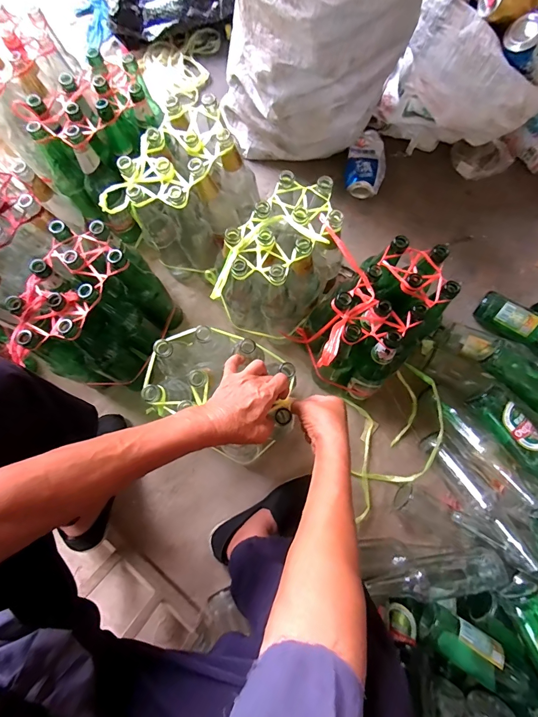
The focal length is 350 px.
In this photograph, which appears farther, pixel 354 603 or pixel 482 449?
pixel 482 449

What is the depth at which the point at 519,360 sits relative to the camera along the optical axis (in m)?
0.721

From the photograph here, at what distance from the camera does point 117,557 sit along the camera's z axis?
66.6cm

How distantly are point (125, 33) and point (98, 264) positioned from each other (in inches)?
27.00

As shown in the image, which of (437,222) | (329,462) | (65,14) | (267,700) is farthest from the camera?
(65,14)

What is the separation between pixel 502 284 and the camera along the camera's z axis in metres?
0.807

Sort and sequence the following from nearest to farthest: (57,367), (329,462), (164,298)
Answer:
(329,462)
(57,367)
(164,298)

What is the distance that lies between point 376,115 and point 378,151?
0.089m

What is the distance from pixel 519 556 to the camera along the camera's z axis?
1.941 ft

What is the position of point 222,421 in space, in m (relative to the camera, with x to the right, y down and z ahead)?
(-0.056, 0.077, 0.431)

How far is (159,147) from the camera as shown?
608 mm

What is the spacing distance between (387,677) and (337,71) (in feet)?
2.580

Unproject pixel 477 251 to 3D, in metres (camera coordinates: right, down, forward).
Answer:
(0.482, -0.247, 0.818)

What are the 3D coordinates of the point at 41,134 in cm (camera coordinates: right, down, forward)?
(-38.9, -38.3, 60.4)

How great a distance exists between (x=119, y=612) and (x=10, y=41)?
1078 millimetres

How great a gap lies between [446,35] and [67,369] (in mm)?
922

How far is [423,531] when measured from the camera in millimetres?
719

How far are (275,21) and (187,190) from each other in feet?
0.912

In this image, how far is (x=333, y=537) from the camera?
0.345 meters

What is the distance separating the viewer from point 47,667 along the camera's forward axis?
13.00 inches

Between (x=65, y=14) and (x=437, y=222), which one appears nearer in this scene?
(x=437, y=222)

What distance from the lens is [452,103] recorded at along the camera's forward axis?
0.712 metres

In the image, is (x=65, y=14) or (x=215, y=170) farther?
(x=65, y=14)
